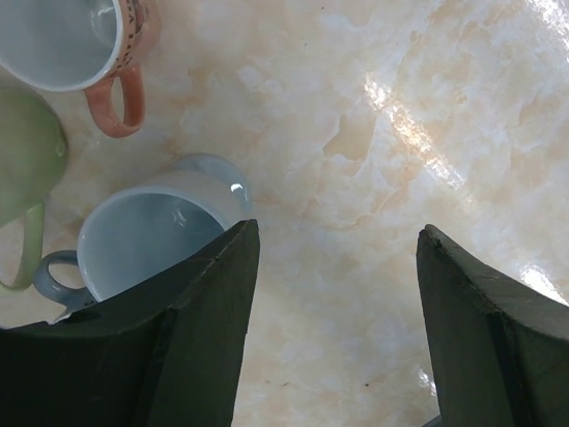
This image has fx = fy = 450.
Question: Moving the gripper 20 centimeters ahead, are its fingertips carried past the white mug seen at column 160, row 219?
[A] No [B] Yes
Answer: [B]

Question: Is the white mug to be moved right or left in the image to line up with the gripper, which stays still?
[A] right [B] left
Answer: [A]

